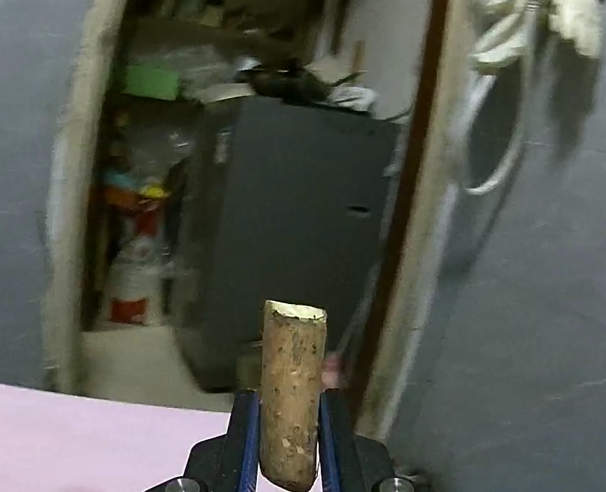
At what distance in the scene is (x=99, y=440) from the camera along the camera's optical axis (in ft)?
0.907

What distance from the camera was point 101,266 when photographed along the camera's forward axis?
154.6cm

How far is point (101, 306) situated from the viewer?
1573 millimetres

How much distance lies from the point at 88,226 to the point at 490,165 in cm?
124.2

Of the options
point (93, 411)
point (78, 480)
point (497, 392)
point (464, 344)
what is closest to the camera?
point (78, 480)

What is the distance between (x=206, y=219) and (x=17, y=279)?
2.136 feet

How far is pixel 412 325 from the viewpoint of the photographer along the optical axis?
0.963m

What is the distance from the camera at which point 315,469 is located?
4.27 inches

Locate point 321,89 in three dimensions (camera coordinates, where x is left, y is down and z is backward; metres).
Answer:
(-0.063, -0.501, -1.364)

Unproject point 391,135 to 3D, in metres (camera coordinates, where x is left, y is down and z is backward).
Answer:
(-0.263, -0.331, -1.281)

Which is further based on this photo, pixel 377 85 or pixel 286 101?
pixel 377 85

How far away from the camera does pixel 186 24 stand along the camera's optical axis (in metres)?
1.763

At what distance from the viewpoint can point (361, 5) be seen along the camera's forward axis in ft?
5.484

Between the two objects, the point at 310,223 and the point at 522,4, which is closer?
the point at 522,4

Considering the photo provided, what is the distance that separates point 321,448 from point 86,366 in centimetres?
135.9

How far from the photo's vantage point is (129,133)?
1.738 metres

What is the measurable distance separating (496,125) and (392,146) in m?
0.451

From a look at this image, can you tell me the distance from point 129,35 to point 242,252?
3.296ft

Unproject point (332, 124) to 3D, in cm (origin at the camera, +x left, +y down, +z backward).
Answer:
(-8.3, -33.6, -119.5)

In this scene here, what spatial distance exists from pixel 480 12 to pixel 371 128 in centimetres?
50.7

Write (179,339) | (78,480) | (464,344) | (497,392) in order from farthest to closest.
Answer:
1. (179,339)
2. (464,344)
3. (497,392)
4. (78,480)

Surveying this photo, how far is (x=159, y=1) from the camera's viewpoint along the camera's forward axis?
5.567 ft

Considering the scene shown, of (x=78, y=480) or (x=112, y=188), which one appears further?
(x=112, y=188)
